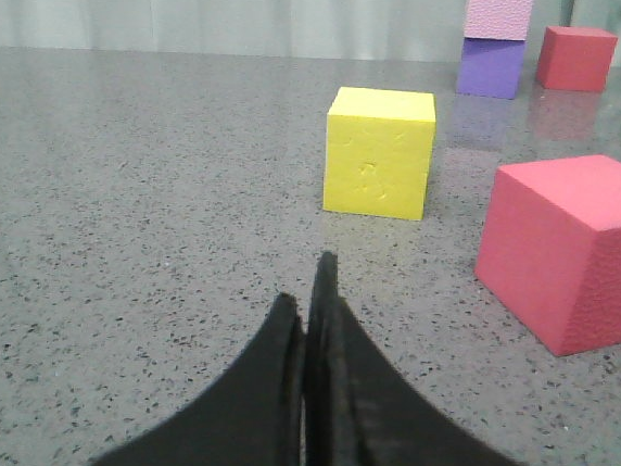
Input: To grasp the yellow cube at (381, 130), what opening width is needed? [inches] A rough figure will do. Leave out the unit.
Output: 2
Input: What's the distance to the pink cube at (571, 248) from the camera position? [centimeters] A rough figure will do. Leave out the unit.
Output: 20
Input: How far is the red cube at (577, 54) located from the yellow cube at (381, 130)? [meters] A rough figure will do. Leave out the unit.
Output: 0.40
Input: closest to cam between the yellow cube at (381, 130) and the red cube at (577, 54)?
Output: yellow cube
